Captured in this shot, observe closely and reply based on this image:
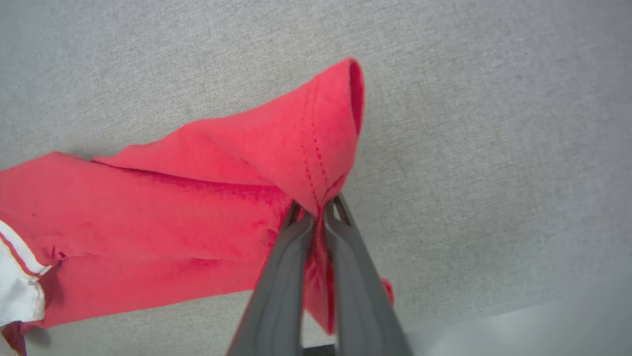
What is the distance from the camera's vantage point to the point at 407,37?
0.545 ft

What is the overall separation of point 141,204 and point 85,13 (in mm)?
202

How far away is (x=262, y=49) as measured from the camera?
0.180 m

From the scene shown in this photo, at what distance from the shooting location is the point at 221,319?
19.5cm

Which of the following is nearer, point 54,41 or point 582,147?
point 582,147

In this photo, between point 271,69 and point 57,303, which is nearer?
point 271,69

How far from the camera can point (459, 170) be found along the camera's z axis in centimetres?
16.3

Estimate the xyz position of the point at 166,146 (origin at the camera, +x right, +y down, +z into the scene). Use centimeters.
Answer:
(-10.7, -2.1, 17.3)

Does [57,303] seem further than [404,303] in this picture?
Yes

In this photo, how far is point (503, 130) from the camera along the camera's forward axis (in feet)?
0.521

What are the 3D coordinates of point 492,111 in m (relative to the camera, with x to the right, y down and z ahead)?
(0.119, -0.043, 0.160)

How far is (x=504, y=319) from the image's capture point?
0.544 feet

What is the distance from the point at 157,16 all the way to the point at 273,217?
0.647 feet

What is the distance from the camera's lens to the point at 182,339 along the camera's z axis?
0.674ft

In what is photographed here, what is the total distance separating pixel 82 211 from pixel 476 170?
0.300 m

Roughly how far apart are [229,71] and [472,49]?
174 mm

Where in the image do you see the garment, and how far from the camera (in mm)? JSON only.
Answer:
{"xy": [208, 198], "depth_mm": 172}

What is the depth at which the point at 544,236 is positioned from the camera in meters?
0.158
